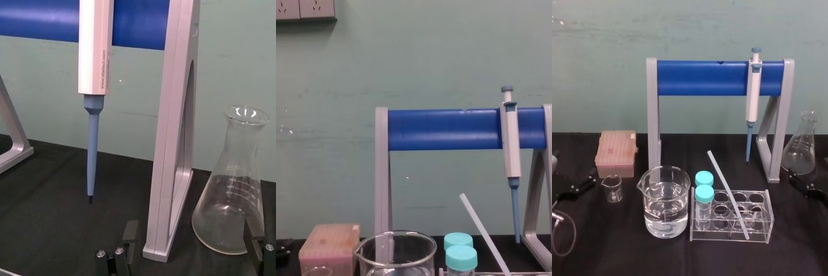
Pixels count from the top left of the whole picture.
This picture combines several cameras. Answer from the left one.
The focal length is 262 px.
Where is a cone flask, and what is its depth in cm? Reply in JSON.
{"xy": [230, 185], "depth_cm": 25.5}
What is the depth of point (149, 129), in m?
0.732
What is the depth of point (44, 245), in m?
0.282
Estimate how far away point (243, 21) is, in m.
0.559
